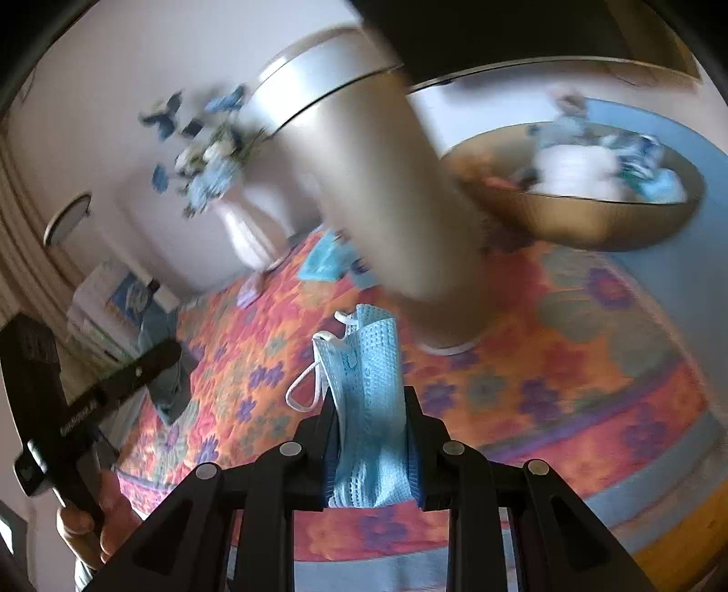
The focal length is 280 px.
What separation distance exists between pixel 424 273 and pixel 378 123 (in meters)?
0.083

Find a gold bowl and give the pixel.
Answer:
[569,223]

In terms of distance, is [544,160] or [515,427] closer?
[515,427]

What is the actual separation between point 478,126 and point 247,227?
46.7 cm

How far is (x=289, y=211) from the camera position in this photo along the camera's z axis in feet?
1.751

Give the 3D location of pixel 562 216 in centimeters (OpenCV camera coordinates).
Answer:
(13.1, -7.1, 14.5)

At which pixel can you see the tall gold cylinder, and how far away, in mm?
(376, 182), 115 mm

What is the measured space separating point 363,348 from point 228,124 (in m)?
0.514

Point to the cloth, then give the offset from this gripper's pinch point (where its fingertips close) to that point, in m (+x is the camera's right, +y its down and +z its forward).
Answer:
[170,391], offset (-0.147, 0.014, 0.038)

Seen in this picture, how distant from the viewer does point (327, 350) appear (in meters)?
0.118

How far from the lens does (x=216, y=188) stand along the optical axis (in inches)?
14.27

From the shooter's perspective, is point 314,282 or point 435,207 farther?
point 314,282

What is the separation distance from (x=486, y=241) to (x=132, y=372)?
0.317 meters

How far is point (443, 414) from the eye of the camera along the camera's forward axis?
0.167 m

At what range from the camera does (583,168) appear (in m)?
0.137

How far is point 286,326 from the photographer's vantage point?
1.083 ft

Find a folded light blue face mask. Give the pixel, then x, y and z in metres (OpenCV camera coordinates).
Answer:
(373, 364), at (0.003, 0.017, 0.112)

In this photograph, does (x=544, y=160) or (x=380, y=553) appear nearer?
(x=380, y=553)

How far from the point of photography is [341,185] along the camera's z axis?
12.0cm

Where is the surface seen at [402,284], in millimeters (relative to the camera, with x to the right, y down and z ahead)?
(21, -22, 161)

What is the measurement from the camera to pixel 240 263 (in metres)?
0.616
